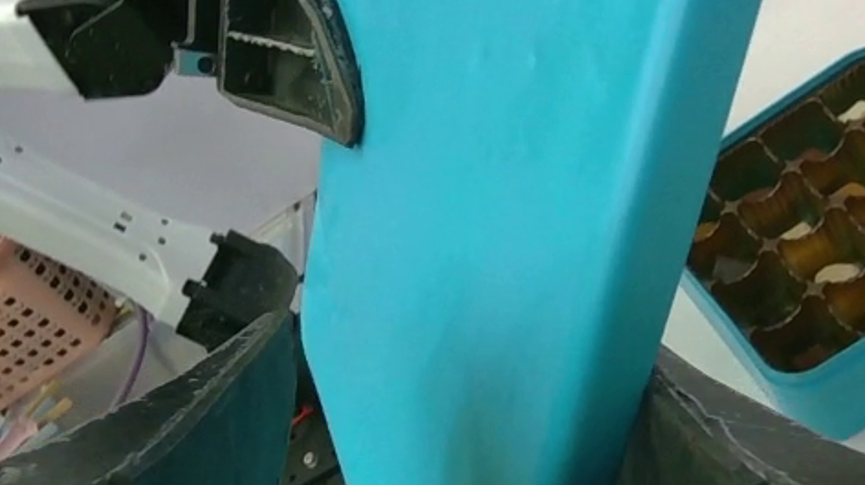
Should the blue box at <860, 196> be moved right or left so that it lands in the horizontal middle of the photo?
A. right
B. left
B
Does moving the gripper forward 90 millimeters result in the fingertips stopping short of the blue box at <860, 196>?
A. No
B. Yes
B
